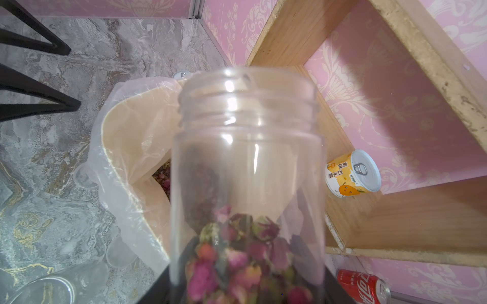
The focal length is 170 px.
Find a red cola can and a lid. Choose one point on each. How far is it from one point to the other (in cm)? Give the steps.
Red cola can: pixel (369, 290), depth ≈ 42.5 cm
Lid: pixel (364, 167), depth ≈ 30.8 cm
Difference in the image plane ≈ 31.4 cm
Depth difference = 42.5 - 30.8 = 11.7 cm
Straight-line distance = √(difference in the image plane² + depth difference²) = √(31.4² + 11.7²) = 33.5 cm
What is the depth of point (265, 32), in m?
0.306
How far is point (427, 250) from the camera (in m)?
0.209
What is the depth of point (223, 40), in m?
0.679
